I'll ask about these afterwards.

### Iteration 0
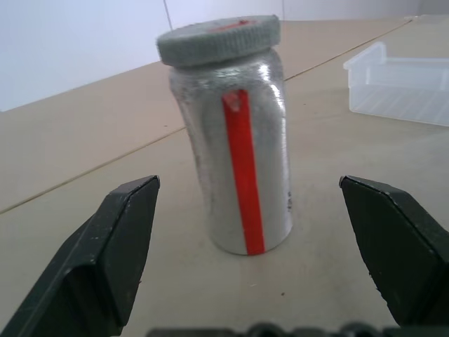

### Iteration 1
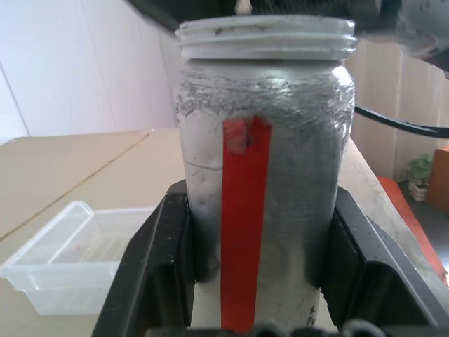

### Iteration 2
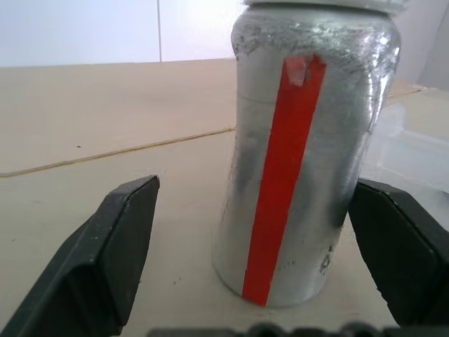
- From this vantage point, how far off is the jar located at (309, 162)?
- 7.8 centimeters
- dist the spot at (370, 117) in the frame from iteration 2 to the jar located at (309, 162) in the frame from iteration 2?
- 2.0 centimeters
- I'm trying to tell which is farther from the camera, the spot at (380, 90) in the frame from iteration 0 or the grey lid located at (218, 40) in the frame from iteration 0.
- the spot at (380, 90) in the frame from iteration 0
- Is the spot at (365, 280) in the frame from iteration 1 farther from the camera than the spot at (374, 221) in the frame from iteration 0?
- nope
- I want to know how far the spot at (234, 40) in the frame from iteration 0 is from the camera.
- 9.9 centimeters
